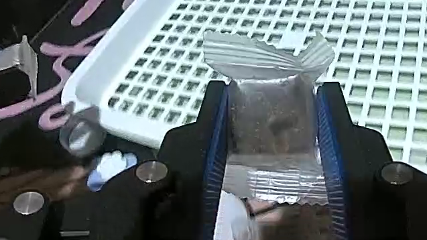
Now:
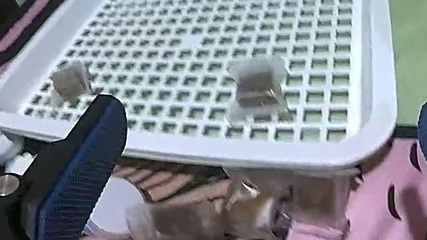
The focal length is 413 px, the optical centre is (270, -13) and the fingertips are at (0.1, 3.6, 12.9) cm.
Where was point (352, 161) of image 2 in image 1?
out of view
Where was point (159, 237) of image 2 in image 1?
out of view
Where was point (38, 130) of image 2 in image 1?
[122, 125]
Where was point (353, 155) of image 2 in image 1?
out of view
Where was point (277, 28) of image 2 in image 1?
[383, 33]
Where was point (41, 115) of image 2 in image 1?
[127, 107]
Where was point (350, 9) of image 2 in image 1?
out of view
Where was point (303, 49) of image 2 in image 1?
[411, 60]
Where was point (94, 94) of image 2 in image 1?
[187, 87]
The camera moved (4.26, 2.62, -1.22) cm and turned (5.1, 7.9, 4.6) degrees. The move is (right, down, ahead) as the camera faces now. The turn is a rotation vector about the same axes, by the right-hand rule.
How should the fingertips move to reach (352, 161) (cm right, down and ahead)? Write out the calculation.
Match in image 1: out of view, so can't triangulate
Estimated depth ~ 18.6 cm
Right of the camera ~ 4.0 cm
Down from the camera ~ 8.5 cm
Offset = (right, down, depth) - fingertips = (4.0, 8.5, 18.6) - (0.1, 3.6, 12.9) = (3.9, 4.9, 5.7) cm
Would the fingertips close on that exact spot? no
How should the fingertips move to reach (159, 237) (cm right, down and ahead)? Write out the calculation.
Match in image 1: out of view, so can't triangulate
Estimated depth ~ 17.7 cm
Right of the camera ~ -5.7 cm
Down from the camera ~ 12.8 cm
Offset = (right, down, depth) - fingertips = (-5.7, 12.8, 17.7) - (0.1, 3.6, 12.9) = (-5.8, 9.2, 4.8) cm
Would the fingertips close on that exact spot? no
